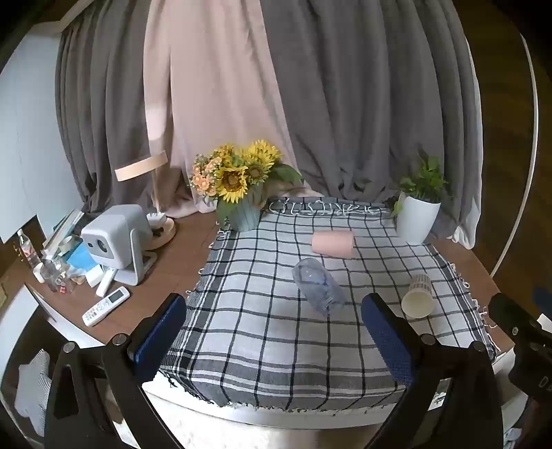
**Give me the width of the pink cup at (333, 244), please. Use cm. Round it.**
Approx. 7 cm.

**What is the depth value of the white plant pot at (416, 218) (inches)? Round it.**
Approx. 20 in.

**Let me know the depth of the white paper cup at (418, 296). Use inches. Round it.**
Approx. 14 in.

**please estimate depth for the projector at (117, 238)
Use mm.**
Approx. 402 mm.

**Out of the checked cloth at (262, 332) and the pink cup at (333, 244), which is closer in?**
The checked cloth.

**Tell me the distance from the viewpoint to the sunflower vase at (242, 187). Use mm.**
Approx. 506 mm.

